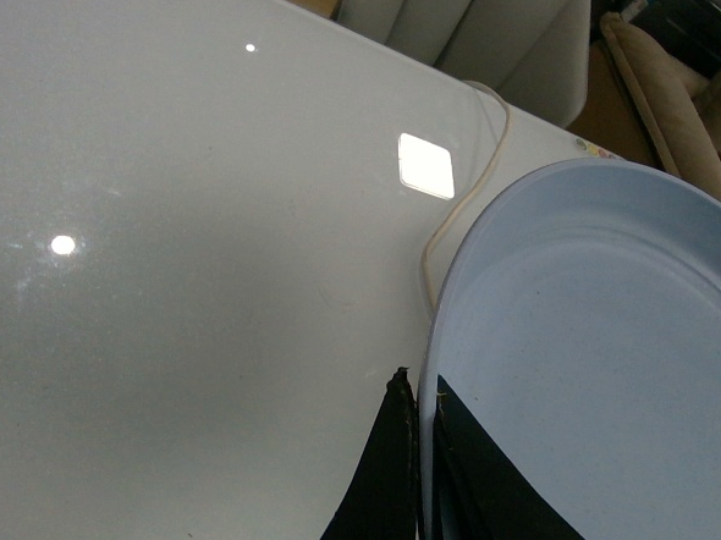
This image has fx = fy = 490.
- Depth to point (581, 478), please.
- 12.2 centimetres.
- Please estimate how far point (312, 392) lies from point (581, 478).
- 28.2 centimetres.
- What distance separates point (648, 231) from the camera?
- 16.3 centimetres.
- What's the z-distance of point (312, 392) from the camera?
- 38.4 centimetres.
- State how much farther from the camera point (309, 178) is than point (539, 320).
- 34.6 centimetres.
